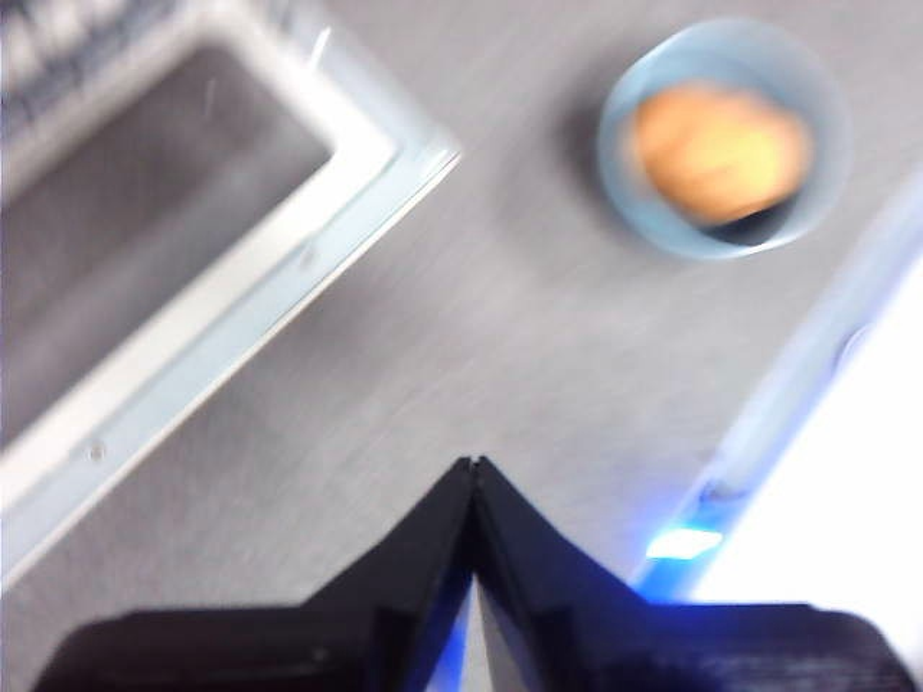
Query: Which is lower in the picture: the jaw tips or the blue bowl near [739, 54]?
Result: the jaw tips
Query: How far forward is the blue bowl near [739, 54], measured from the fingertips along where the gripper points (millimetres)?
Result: 342 mm
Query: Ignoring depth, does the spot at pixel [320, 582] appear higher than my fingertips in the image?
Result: no
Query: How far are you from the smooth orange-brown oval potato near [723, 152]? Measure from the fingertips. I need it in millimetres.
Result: 287 mm
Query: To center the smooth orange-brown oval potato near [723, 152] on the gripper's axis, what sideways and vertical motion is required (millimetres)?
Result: right by 130 mm, then up by 46 mm
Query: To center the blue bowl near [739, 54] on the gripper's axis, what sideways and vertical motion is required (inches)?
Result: right by 6.5 in, then up by 3.9 in
